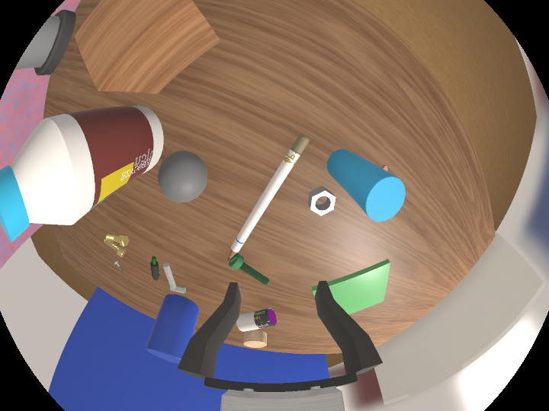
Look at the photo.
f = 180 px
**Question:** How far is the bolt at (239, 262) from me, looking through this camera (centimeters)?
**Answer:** Approx. 16.1 cm.

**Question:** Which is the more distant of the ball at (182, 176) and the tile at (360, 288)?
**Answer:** The tile.

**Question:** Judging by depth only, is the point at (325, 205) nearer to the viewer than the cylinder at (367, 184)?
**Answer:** No.

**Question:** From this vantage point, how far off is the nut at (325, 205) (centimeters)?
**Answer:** Approx. 14.5 cm.

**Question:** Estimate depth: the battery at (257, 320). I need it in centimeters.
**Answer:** Approx. 20.4 cm.

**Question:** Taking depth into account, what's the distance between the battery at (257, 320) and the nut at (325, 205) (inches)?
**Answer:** Approx. 6.8 in.

